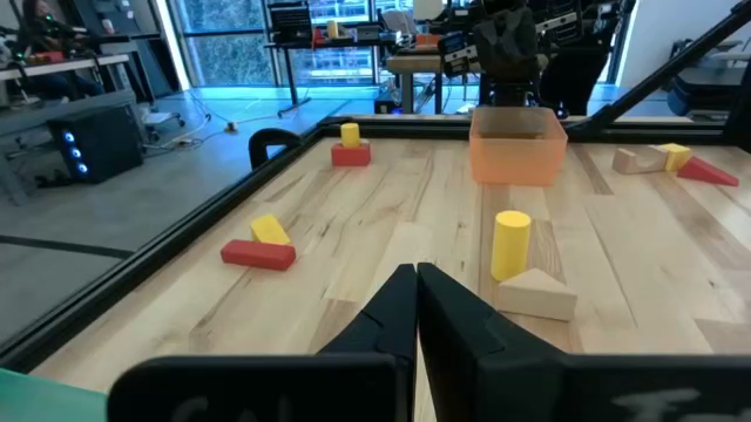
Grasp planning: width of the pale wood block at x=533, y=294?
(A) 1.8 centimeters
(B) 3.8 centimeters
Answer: B
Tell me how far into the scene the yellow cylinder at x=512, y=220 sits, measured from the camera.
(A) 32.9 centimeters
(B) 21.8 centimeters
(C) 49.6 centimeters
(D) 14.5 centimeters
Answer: A
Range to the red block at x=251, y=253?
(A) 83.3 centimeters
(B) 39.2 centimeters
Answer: B
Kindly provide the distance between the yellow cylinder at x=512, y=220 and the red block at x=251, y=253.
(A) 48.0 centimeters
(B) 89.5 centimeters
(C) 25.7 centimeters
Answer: C
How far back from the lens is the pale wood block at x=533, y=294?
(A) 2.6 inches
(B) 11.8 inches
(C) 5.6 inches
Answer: B
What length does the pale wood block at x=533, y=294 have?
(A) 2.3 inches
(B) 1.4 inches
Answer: A
